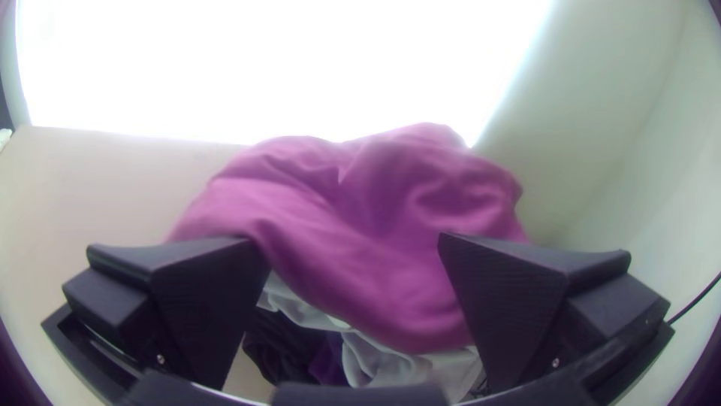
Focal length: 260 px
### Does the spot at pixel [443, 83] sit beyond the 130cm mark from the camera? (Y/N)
N

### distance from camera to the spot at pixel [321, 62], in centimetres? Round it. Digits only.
52

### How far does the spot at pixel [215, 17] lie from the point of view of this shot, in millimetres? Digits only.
417

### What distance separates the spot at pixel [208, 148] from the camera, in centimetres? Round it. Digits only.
36

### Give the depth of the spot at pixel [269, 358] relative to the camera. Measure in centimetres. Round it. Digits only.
16

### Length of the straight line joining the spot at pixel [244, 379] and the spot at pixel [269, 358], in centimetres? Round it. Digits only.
6

